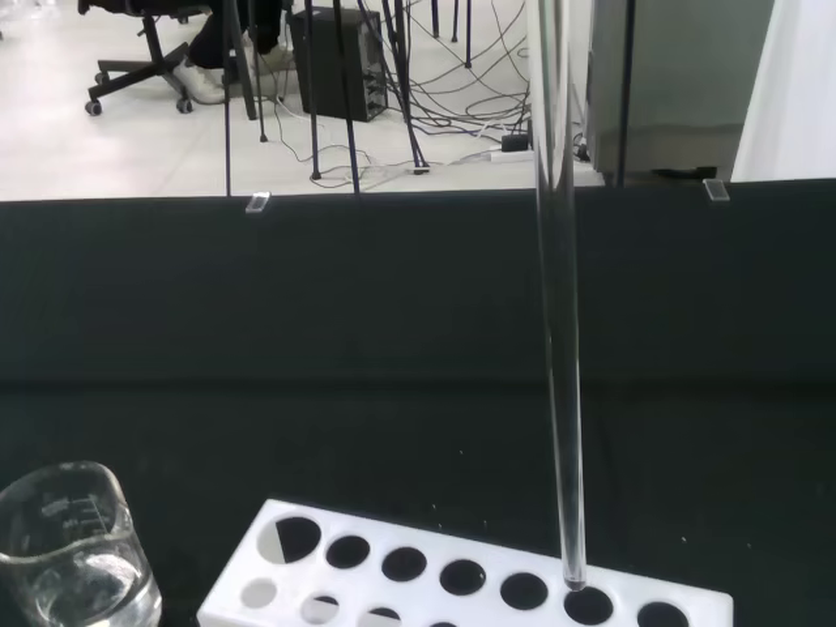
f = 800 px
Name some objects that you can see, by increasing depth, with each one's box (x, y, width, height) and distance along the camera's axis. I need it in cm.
1. glass beaker: [0, 461, 162, 166]; 39.5 cm
2. white power strip: [490, 150, 44, 13]; 267.2 cm
3. black computer tower: [290, 7, 98, 114]; 279.5 cm
4. black office chair: [78, 0, 121, 116]; 352.7 cm

